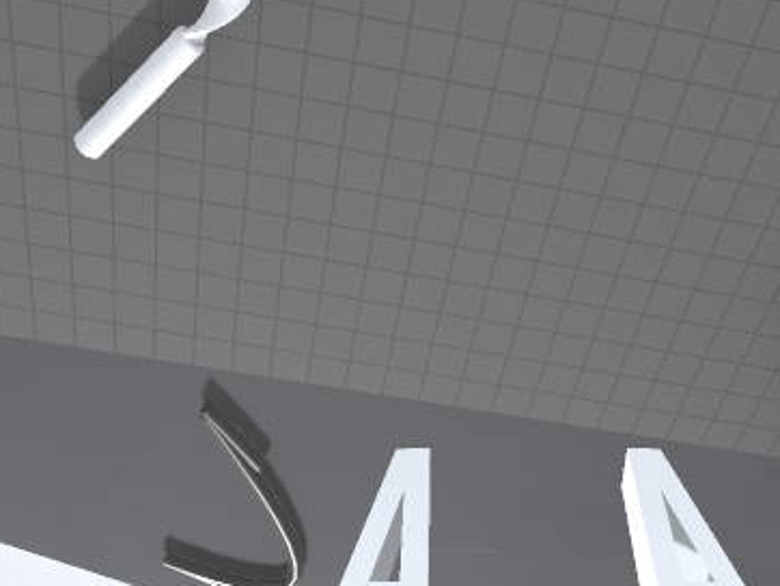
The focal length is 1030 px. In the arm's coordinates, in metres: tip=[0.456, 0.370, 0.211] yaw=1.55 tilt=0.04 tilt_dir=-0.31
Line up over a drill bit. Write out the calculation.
Drill bit: pixel (212, 18)
Spot straight below the gripper: (497, 36)
Gap right in the image: about -0.060 m
Gap up in the image: about 0.007 m
Image right, in the arm's axes = (cos(yaw), sin(yaw)) = (cos(1.55), sin(1.55)) = (0.021, 1.000)
Image up, in the arm's axes = (-sin(yaw), cos(yaw)) = (-1.000, 0.021)
Move = gap right * image right + gap up * image up = -0.060 * (0.021, 1.000) + 0.007 * (-1.000, 0.021) = (-0.008, -0.060) m
New position = tip + move = (0.456, 0.370) + (-0.008, -0.060) = (0.448, 0.310) m
Distance to move = sqrt((-0.008)^2 + (-0.060)^2) = 0.061 m
Lined up before the move (within 0.02 m)? 0.061 >= 0.02, so no
